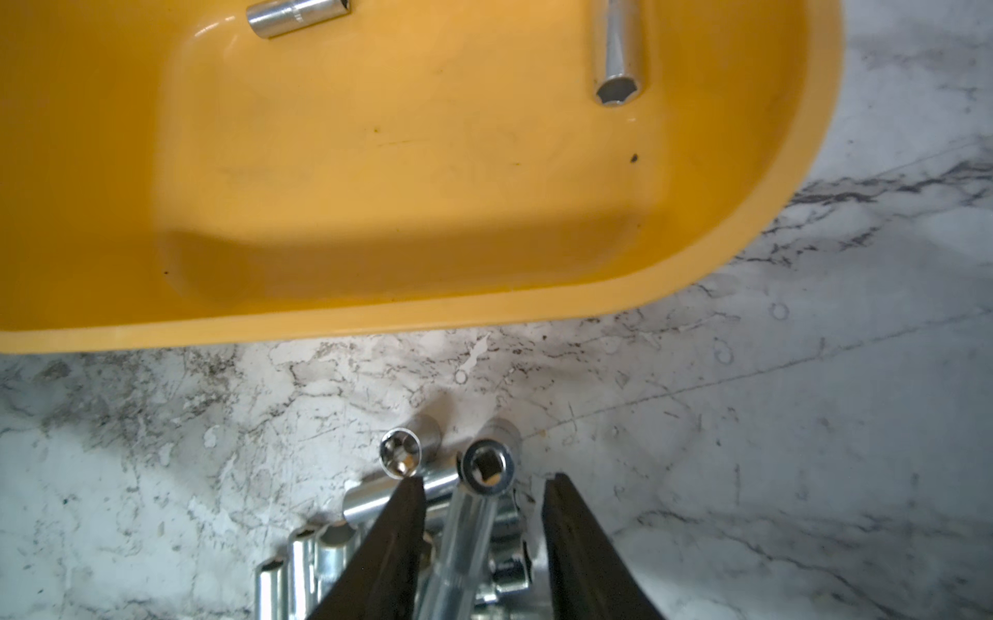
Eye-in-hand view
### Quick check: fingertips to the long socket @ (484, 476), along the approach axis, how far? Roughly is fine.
roughly 1 cm

